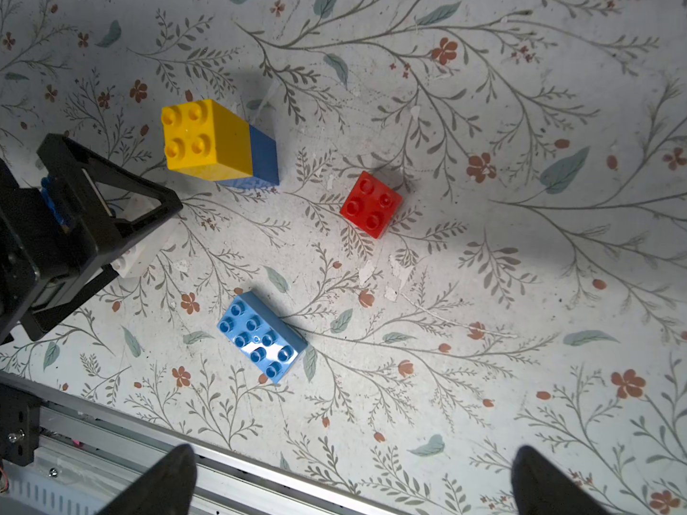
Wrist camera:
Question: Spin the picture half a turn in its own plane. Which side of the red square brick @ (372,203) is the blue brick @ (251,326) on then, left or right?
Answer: right

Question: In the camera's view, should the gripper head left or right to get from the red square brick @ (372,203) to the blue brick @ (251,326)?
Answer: left

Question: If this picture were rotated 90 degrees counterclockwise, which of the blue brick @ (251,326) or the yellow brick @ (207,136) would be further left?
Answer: the yellow brick

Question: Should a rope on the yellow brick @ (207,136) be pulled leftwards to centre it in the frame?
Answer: no

